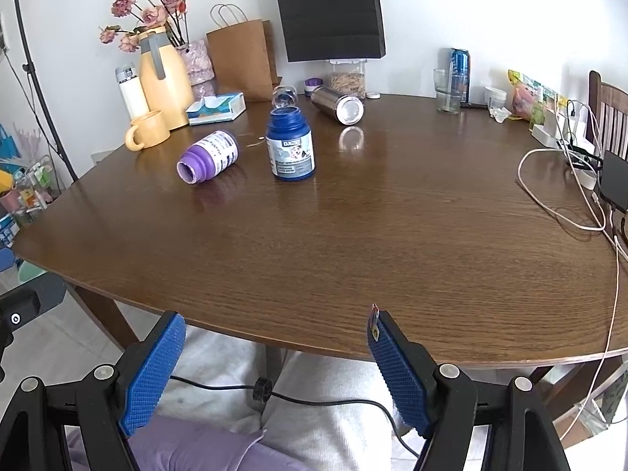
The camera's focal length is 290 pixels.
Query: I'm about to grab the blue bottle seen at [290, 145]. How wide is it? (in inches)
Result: Probably around 2.3 in.
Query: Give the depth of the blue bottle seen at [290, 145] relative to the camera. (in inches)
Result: It's 13.8 in away.
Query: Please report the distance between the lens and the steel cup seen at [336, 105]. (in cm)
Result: Its depth is about 50.3 cm.
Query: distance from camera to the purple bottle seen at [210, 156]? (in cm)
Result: 39.8 cm.
